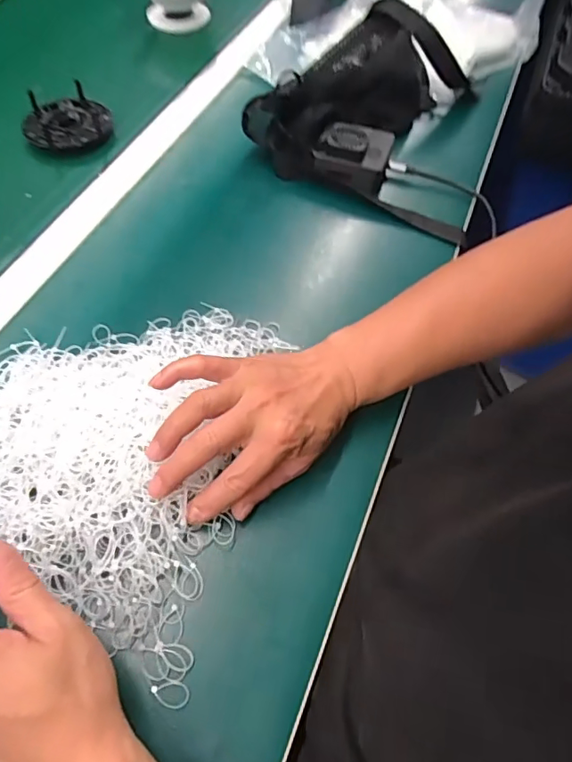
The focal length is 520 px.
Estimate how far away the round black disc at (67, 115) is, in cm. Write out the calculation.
Endpoints: (22, 123), (113, 123)
Real size ~ 10.7 cm
Size in pixels = 113 - 22 = 91 px
Distance from the camera = focal length * real size / size in pixels = 520 * 10.7 / 91 = 61.1 cm
